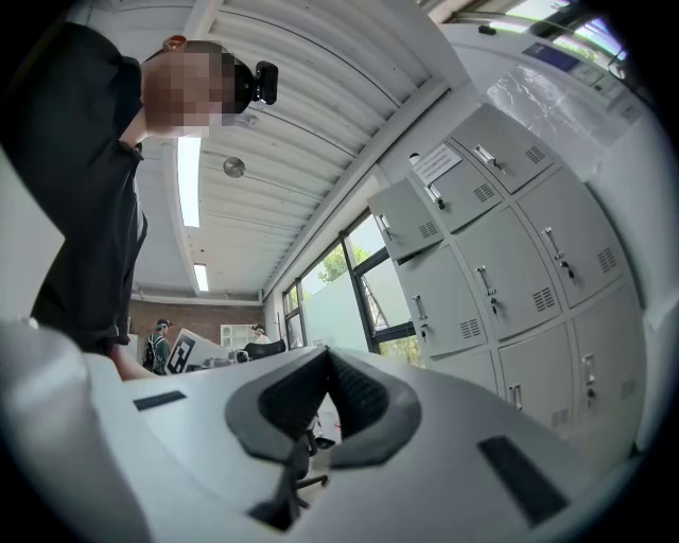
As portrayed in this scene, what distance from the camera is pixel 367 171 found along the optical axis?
1.639 metres

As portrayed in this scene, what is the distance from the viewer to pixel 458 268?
1.820 ft

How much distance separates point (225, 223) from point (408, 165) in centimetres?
240.7

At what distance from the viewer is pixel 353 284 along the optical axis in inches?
80.17

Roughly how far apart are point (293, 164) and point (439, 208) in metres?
1.603

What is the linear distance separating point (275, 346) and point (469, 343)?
127.5 centimetres

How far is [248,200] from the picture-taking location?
1.832 m

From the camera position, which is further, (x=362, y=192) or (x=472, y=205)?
(x=362, y=192)

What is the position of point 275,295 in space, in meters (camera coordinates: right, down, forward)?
(-1.515, 0.653, 3.993)

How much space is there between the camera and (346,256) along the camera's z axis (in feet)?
7.345

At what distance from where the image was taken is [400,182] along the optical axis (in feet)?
2.611

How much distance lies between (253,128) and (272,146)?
10.33 inches

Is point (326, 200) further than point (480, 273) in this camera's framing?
Yes

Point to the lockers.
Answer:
(499, 276)

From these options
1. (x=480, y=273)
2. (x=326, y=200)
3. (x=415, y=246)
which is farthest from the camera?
(x=326, y=200)

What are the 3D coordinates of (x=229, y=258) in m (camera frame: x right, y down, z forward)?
(-1.990, -0.227, 2.762)

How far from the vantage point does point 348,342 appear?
2131 mm

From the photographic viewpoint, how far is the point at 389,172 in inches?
56.53
